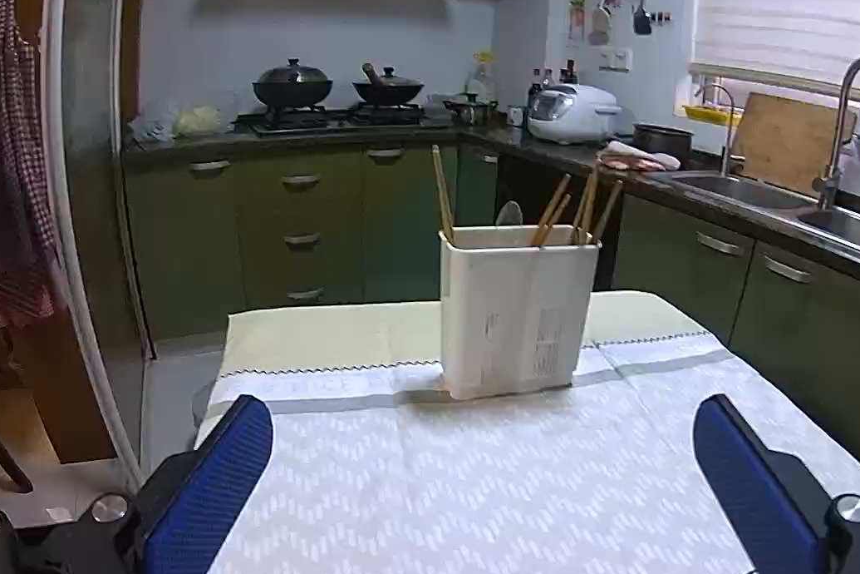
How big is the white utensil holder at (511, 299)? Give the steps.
Physical span: about 16.6 cm
Edge pixels: (519, 226), (521, 392)
Span in the image = sqrt((521 - 519)^2 + (392 - 226)^2) = 166 px
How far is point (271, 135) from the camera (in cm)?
166.0
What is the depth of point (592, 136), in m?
1.743
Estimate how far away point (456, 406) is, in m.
0.481
